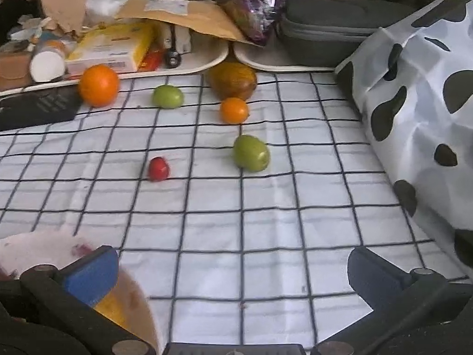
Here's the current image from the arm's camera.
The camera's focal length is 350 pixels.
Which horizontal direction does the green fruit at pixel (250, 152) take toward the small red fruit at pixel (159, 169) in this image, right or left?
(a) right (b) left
b
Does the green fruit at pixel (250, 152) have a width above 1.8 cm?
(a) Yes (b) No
a
